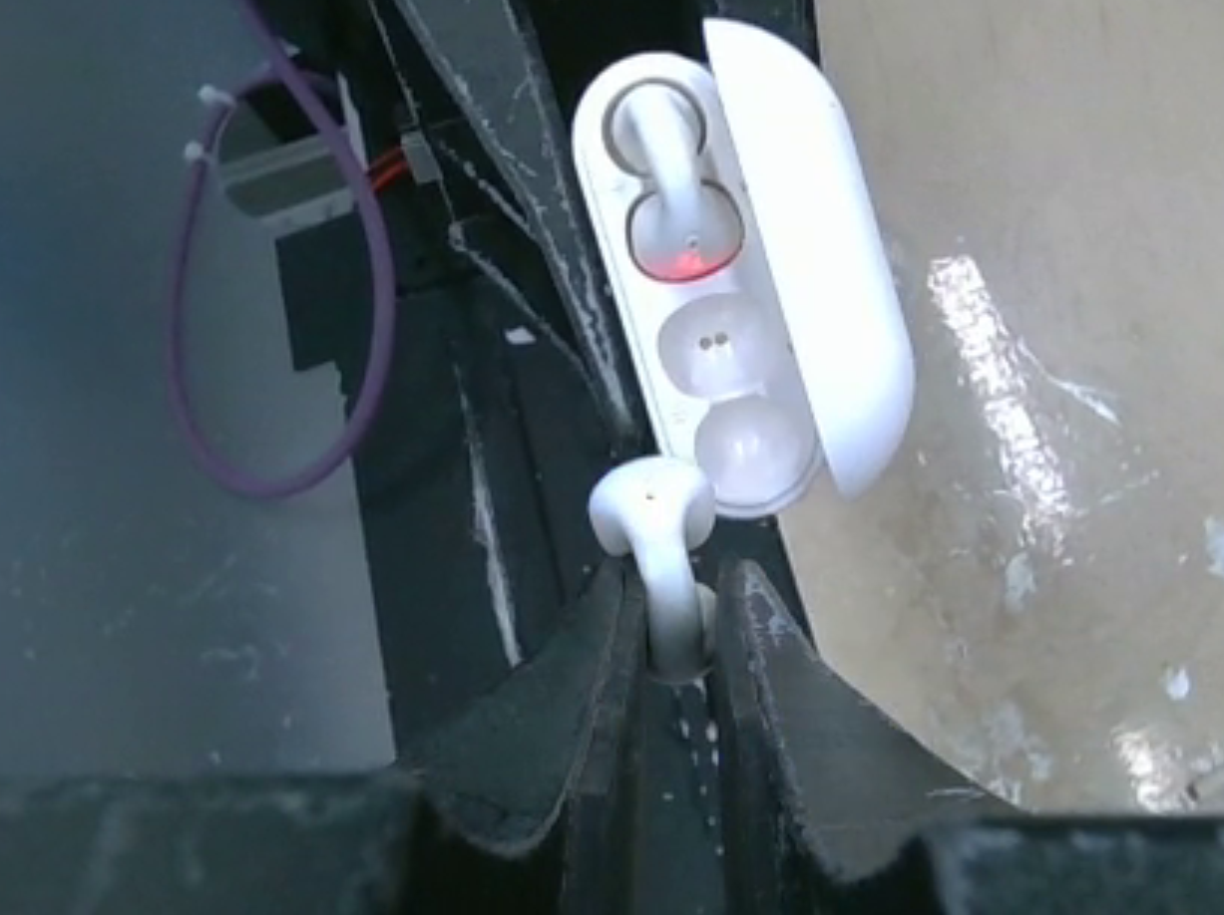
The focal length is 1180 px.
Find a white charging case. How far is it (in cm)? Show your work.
Pixel: (773, 360)
Opposite edges: (684, 57), (813, 481)
Size in pixels = sqrt((813 - 684)^2 + (481 - 57)^2) = 443 px
True size ≈ 6.1 cm
Depth = focal length * true size / size in pixels = 1180 * 6.1 / 443 = 16.2 cm
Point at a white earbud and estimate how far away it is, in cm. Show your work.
Pixel: (653, 506)
Opposite edges: (652, 458), (652, 662)
Size in pixels = 662 - 458 = 204 px
True size ≈ 2.5 cm
Depth = focal length * true size / size in pixels = 1180 * 2.5 / 204 = 14.5 cm
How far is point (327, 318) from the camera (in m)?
0.476
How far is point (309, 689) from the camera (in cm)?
42.4
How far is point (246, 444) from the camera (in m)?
0.466
